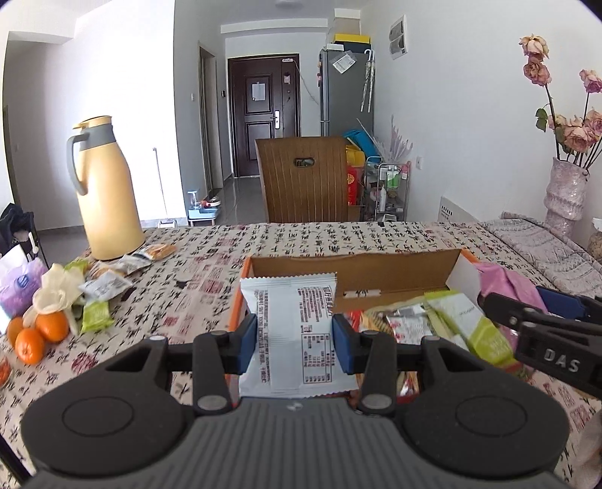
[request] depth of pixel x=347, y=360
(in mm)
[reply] ~101 mm
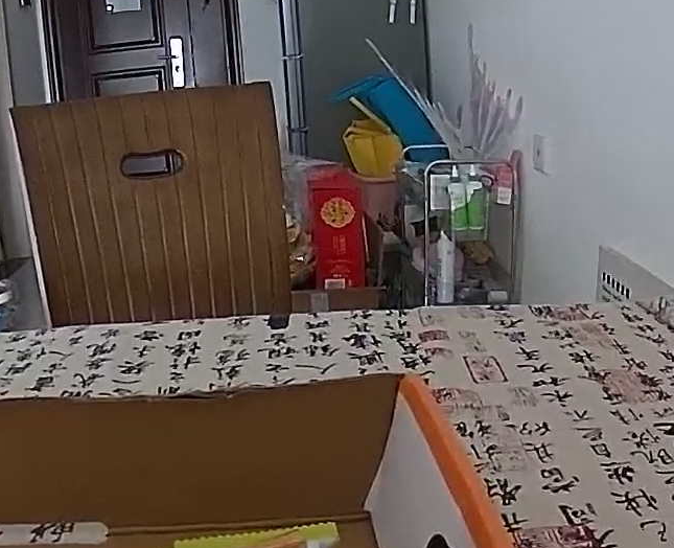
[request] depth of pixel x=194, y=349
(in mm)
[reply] ~547 mm
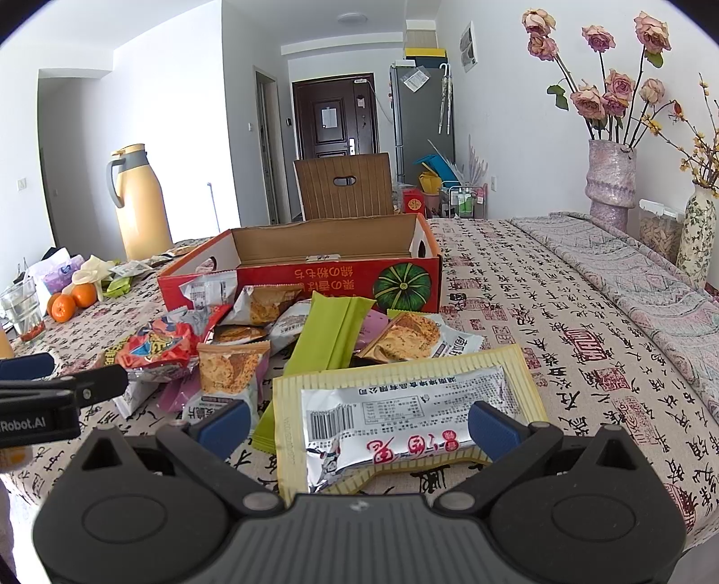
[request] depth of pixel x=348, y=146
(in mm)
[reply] ~4386 mm
